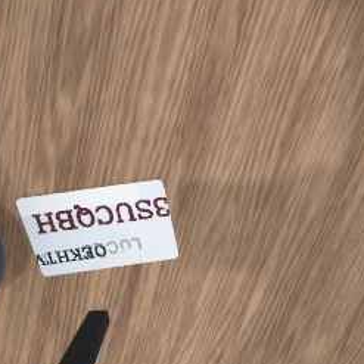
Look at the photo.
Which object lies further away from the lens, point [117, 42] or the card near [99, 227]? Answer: the card near [99, 227]
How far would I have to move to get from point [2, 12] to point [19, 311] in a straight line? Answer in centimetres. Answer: ~18.3 cm
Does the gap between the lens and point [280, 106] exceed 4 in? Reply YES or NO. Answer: YES
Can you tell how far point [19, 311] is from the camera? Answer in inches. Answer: ~12.6 in
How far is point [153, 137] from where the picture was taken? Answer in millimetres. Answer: ~269 mm
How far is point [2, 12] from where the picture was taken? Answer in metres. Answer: ~0.252 m
